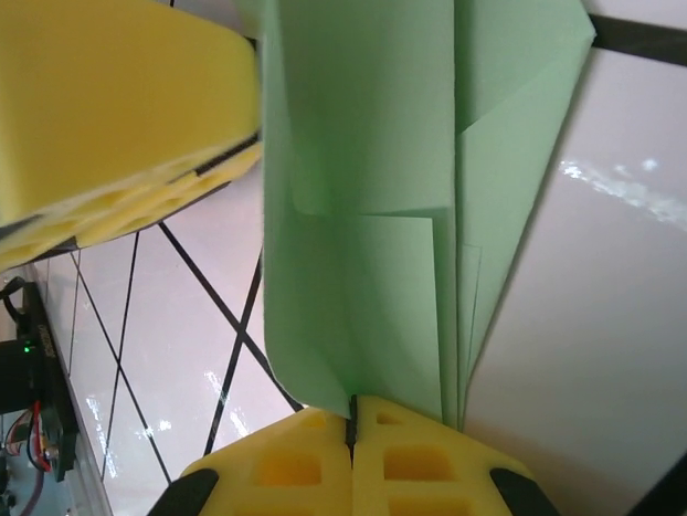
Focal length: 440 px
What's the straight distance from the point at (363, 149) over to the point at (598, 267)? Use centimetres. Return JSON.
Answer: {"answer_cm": 4}
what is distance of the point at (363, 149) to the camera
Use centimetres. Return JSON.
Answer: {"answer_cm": 8}
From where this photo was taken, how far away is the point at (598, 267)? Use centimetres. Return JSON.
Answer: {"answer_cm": 6}
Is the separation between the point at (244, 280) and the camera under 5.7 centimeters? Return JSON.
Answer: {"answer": false}
